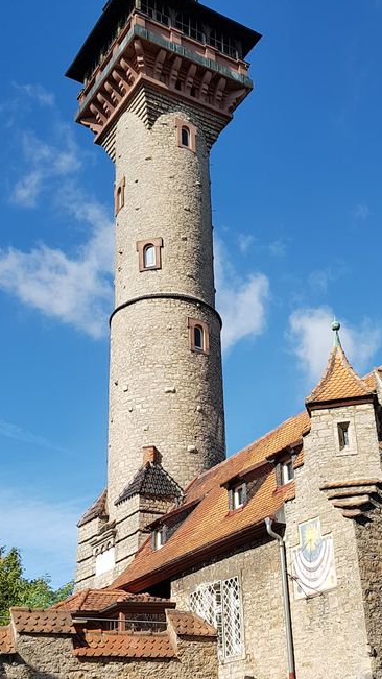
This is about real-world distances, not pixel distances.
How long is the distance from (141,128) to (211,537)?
64.3 ft

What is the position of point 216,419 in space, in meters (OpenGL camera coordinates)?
(0.90, -2.84, -29.81)

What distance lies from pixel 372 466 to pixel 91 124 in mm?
26023

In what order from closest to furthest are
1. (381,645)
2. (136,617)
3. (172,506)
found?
(381,645) < (136,617) < (172,506)

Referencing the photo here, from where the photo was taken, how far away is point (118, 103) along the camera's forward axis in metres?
35.1

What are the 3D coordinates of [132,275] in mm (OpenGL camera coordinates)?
(-2132, 2293, -31400)

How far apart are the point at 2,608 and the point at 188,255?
15.6 m

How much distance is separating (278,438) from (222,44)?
21959 millimetres

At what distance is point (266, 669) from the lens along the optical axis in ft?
52.4

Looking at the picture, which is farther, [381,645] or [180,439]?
[180,439]

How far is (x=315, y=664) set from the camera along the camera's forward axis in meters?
14.6

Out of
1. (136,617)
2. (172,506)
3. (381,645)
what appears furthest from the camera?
(172,506)

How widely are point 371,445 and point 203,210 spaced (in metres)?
18.9

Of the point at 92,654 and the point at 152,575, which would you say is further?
the point at 152,575

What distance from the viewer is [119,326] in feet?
103

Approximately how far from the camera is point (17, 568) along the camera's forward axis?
3726 centimetres

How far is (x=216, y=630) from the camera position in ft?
52.9

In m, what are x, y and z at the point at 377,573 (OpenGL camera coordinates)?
(3.24, -4.07, -14.40)

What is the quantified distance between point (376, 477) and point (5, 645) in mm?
7040

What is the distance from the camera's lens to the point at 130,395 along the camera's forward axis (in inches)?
1164

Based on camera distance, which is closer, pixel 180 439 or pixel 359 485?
pixel 359 485

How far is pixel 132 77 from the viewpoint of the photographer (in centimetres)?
3403

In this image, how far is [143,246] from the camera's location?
31550 millimetres
